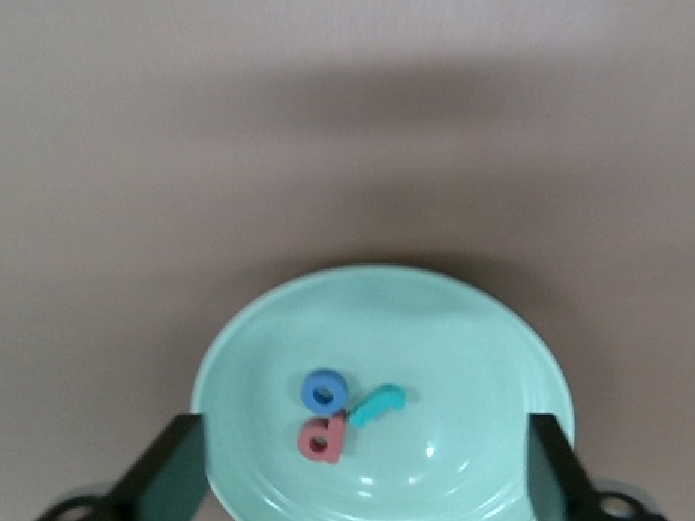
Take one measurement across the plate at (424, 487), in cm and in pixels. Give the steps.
Real size ≈ 19.1 cm
Opposite edges: (202, 413), (572, 413)
Apparent size = 572 - 202 = 370 px
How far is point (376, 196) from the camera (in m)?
0.287
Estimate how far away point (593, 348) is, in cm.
31.0
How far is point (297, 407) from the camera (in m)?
0.320
